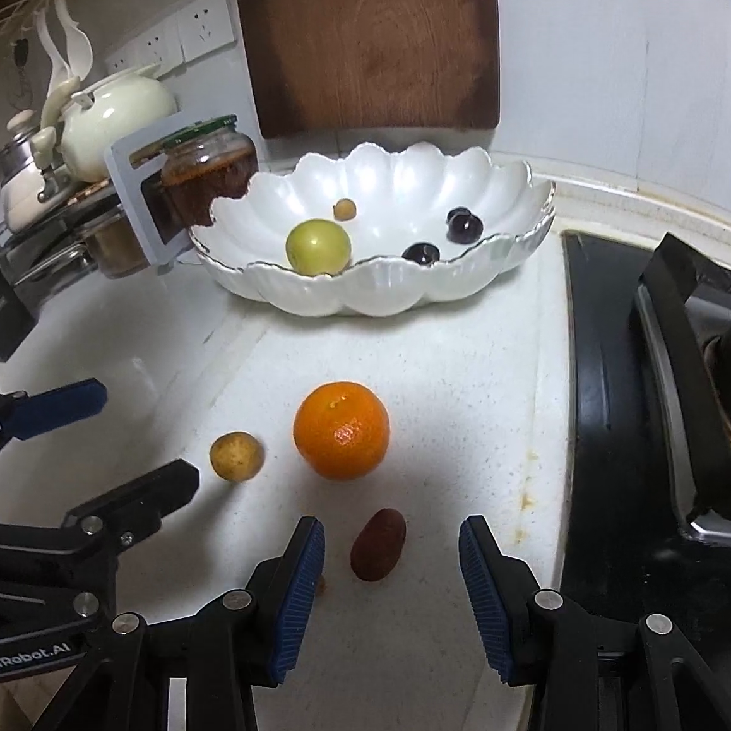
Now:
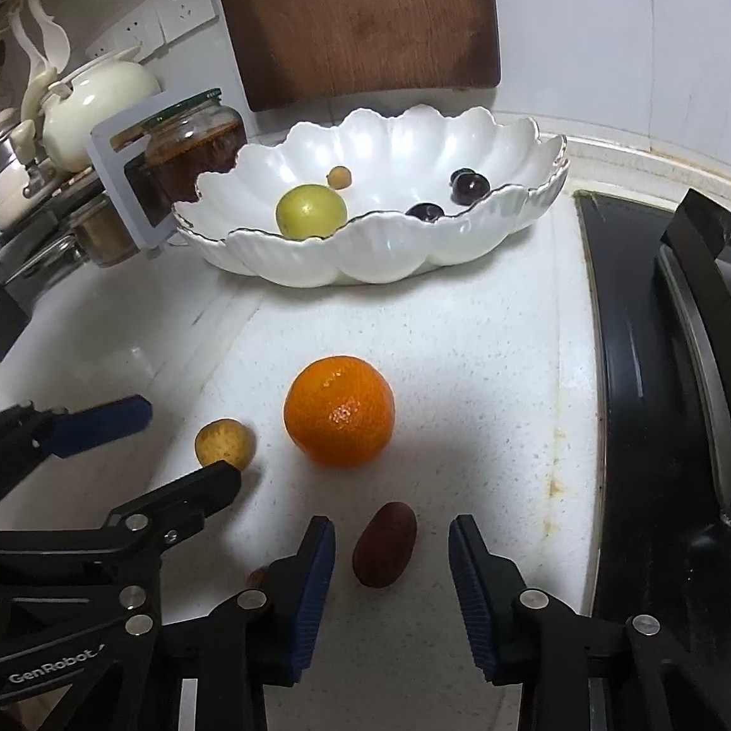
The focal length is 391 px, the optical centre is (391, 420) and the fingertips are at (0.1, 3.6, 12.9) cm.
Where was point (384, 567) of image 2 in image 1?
[377, 564]
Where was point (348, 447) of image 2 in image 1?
[349, 461]
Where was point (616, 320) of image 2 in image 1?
[590, 355]
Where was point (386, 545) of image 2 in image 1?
[379, 545]
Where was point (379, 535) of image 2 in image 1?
[374, 537]
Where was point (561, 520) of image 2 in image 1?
[531, 529]
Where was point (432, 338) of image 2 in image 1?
[424, 368]
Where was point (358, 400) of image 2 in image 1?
[359, 421]
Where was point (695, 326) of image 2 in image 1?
[662, 360]
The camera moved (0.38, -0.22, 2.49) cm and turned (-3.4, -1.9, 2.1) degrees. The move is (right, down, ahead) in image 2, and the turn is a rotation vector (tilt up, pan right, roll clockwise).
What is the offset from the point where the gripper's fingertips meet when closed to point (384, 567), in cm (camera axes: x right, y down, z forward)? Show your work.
Same point in image 1: (377, 564)
Lens distortion: small
Corrected for the turn = (377, 564) rotated by (3.4, 1.9, -2.1) degrees = (395, 538)
Shift in y = 538 - 567 = -29 px
Pixels from centre = 538 - 420 = 118 px
Depth = (focal length * move down - pixels from centre * move ahead) / shift = (391 * (-0.22) - 118 * 2.49) / (-29) = (-86.02 - 293.82) / (-29) = -379.84 / (-29) = 13.1 cm
Right of the camera ~ -0.3 cm
Down from the camera ~ 5.2 cm
From the fingertips = (right, down, depth) - fingertips = (-0.3, 5.2, 13.1) - (0.1, 3.6, 12.9) = (-0.4, 1.6, 0.2) cm
If I closed now, would that point be between the fingertips? maybe
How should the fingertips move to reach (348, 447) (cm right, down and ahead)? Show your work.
Same point in image 1: (349, 461)
Lens distortion: small
Corrected for the turn = (349, 461) rotated by (3.4, 1.9, -2.1) degrees = (363, 439)
Shift in x = 363 - 348 = 15 px
Pixels from centre = 363 - 391 = -28 px
Depth = (focal length * move right - pixels from centre * move ahead) / shift = (391 * 0.38 - (-28) * 2.49) / 15 = (148.58 - (-69.72)) / 15 = 218.3 / 15 = 14.6 cm
Right of the camera = (x - centre x) * depth / focal length = (348 - 391) * 14.6 / 391 = -1.6 cm
Down from the camera = (y - centre y) * depth / focal length = (447 - 420) * 14.6 / 391 = 1.0 cm
From the fingertips = (right, down, depth) - fingertips = (-1.6, 1.0, 14.6) - (0.1, 3.6, 12.9) = (-1.7, -2.6, 1.7) cm
If I closed now, would that point be between the fingertips? no
